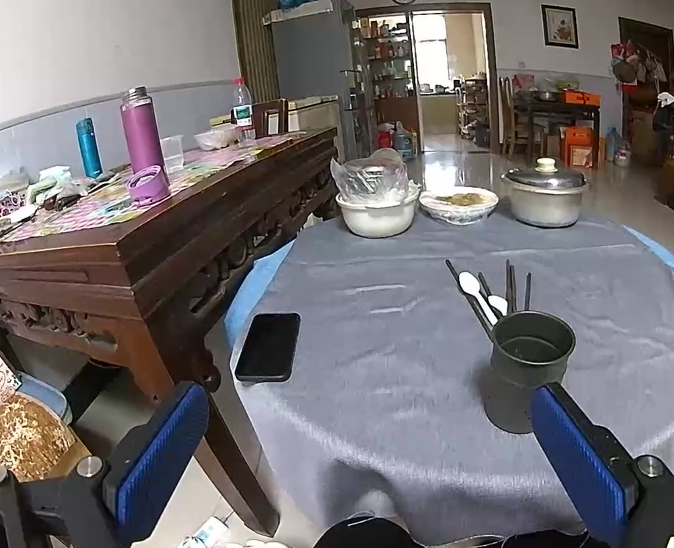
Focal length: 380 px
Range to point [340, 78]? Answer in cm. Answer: Depth: 289.7cm.
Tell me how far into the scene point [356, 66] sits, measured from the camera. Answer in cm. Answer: Roughly 330.5cm from the viewpoint.
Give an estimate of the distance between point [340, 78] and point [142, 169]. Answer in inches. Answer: About 107.9in.
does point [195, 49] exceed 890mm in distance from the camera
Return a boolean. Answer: True
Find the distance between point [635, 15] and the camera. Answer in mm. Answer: Maybe 2936mm.
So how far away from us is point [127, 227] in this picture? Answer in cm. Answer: About 44.6cm.
